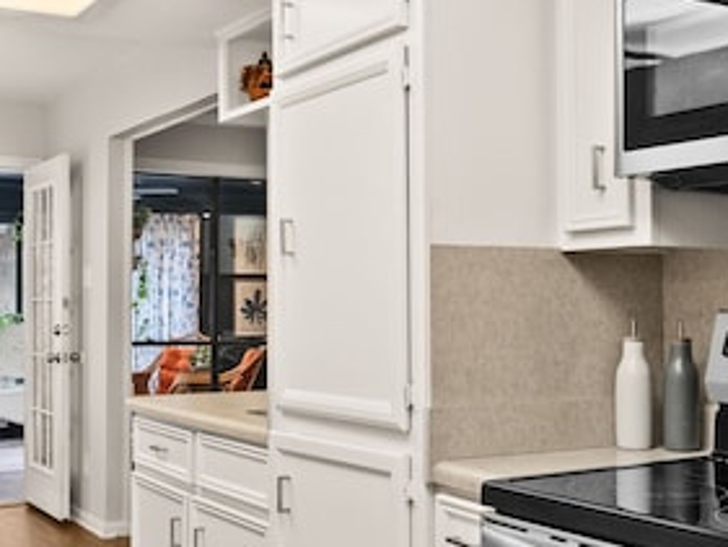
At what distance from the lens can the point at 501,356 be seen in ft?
7.82

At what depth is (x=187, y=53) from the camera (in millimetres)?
4833

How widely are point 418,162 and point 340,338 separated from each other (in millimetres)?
470

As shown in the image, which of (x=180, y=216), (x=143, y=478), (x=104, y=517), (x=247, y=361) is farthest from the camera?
(x=180, y=216)

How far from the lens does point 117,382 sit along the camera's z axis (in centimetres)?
582

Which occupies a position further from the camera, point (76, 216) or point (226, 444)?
point (76, 216)

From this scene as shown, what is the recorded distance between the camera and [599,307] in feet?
8.25

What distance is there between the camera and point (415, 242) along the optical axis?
7.60ft

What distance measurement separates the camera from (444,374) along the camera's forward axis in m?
2.31

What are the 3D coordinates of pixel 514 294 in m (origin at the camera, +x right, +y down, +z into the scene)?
(0.31, 0.04, 2.41)

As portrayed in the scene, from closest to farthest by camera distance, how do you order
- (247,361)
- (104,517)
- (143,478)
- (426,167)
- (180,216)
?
(426,167) < (143,478) < (104,517) < (247,361) < (180,216)

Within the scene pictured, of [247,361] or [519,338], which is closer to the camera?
[519,338]

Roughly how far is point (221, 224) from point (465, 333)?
6227 millimetres

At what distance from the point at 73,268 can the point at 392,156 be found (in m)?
4.10

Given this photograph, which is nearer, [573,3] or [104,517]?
[573,3]

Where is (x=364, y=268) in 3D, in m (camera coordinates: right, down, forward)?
(0.00, -0.01, 2.48)

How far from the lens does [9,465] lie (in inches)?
326

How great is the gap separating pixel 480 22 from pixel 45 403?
14.9ft

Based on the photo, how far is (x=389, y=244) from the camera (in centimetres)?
239

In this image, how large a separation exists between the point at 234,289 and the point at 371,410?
20.1 feet

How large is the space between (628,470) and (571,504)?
0.33m

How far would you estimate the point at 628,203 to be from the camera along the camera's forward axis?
2.27 meters

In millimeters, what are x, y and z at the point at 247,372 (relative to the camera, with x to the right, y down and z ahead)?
(-717, 606, 6982)
